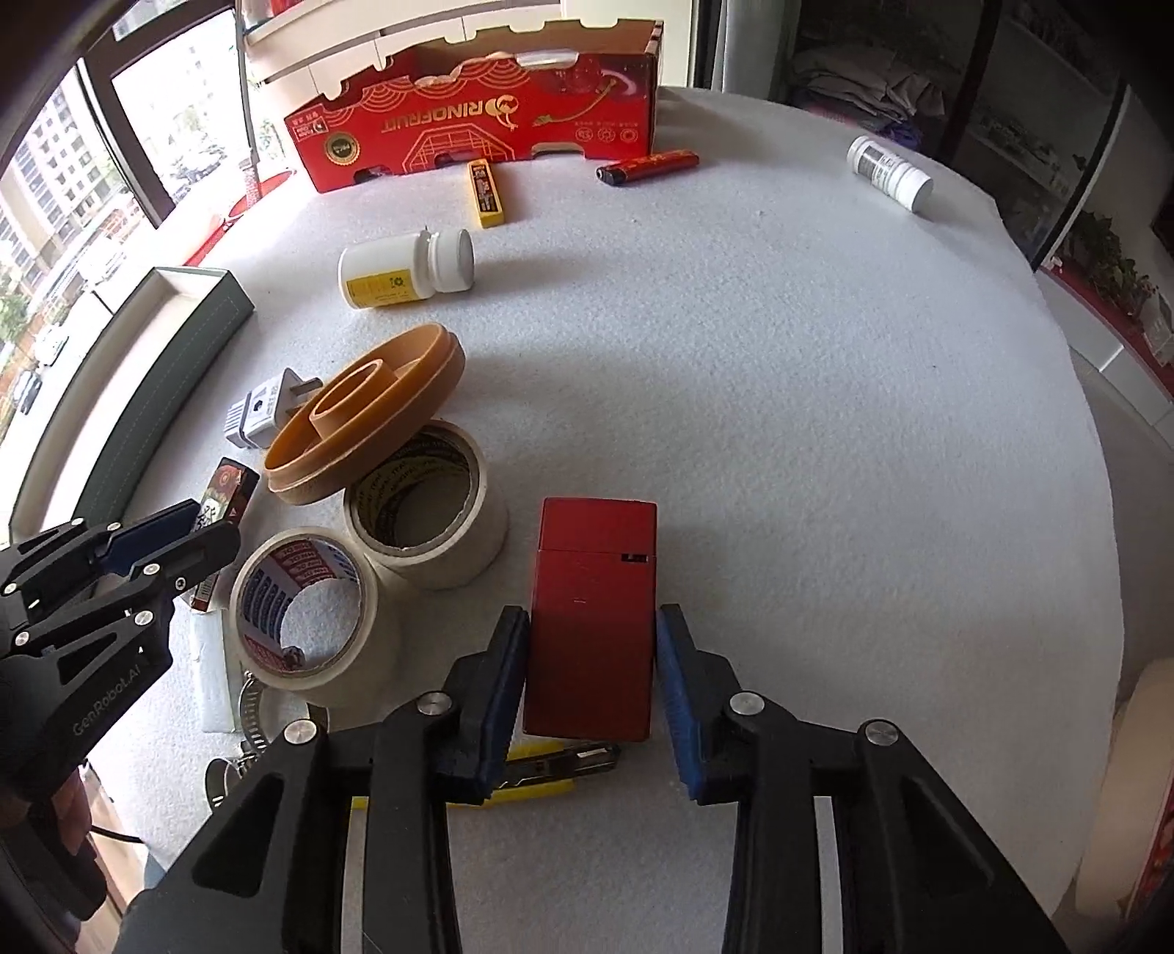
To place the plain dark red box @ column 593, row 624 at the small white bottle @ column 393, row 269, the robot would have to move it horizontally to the left in the image.
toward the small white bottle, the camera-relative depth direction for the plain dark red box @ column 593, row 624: farther
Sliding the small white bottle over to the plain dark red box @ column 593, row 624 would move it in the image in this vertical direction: down.
